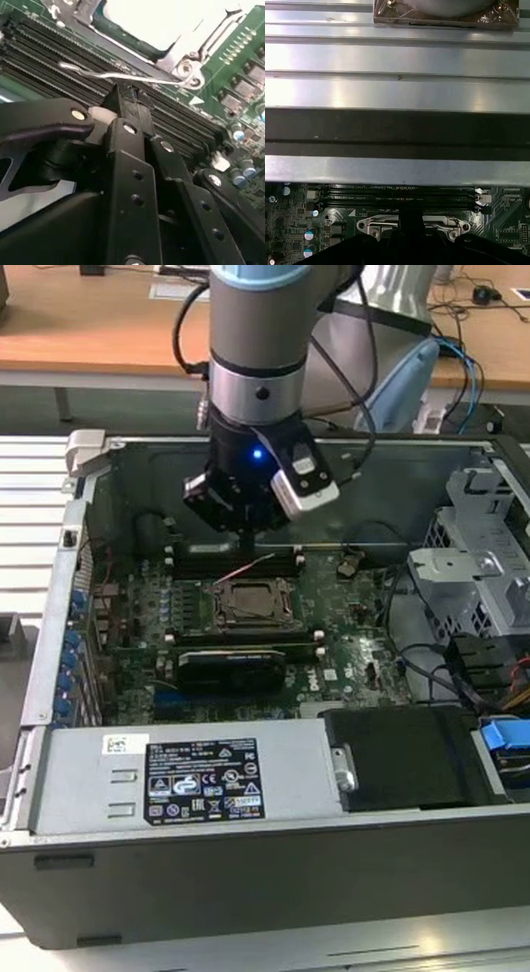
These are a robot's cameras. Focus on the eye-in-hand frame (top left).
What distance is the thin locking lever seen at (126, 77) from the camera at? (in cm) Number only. 18.9
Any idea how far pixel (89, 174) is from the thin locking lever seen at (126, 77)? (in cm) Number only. 9.1
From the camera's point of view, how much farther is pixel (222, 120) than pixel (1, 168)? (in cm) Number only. 12.1
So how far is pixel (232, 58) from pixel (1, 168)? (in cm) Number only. 13.9
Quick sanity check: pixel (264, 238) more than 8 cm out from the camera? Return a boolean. True
